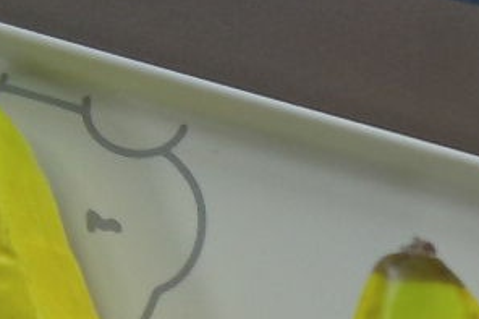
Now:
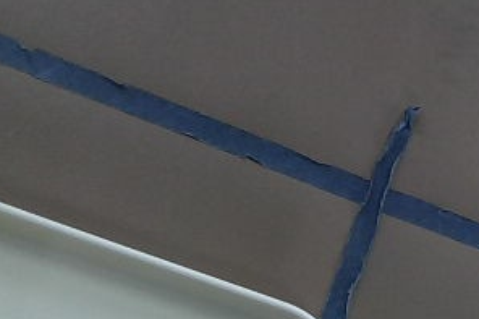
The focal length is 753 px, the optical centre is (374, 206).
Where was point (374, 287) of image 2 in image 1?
out of view
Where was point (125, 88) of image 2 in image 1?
out of view
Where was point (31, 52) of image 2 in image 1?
out of view
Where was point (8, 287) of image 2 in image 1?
out of view
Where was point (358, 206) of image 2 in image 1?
out of view
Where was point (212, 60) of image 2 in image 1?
out of view
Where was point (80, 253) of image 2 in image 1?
out of view
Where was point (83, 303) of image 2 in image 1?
out of view
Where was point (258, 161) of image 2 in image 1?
out of view
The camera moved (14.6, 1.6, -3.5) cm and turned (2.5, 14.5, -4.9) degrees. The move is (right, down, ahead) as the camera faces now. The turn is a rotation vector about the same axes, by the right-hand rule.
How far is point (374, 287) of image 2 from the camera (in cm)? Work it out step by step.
In image 1: out of view, so can't triangulate
Estimated depth ~ 27.8 cm
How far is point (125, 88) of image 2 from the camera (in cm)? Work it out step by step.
In image 1: out of view, so can't triangulate
Estimated depth ~ 27.0 cm
